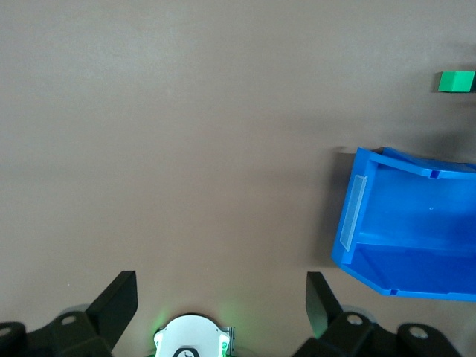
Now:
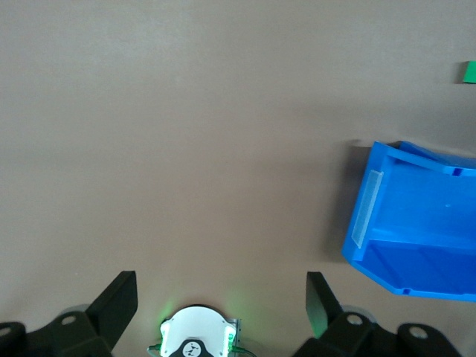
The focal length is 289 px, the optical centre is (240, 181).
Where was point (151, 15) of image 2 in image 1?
[143, 32]
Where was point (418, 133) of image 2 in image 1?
[399, 139]
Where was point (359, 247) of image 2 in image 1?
[347, 250]
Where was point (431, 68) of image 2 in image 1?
[407, 78]
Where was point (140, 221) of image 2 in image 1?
[133, 230]
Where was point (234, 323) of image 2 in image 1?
[228, 331]
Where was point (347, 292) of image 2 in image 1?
[338, 296]
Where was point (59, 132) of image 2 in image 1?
[52, 143]
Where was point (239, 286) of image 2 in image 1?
[232, 293]
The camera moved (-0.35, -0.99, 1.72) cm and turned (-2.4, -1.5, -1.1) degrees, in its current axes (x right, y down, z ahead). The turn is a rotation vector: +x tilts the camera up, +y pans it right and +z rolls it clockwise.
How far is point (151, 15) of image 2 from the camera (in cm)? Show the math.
Same point in image 1: (143, 32)
Lens distortion: small
Without the rotation = (143, 32) rotated by (2.4, 1.5, 1.1) degrees = (152, 16)
Parallax in x = 152 - 151 = 1 px, too small to triangulate
Depth ≈ 47.1 cm
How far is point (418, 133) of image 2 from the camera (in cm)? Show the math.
Same point in image 1: (399, 139)
Lens distortion: small
Without the rotation = (399, 139) rotated by (2.4, 1.5, 1.1) degrees = (411, 129)
Parallax in x = 411 - 418 = -7 px, too small to triangulate
Depth ≈ 53.6 cm
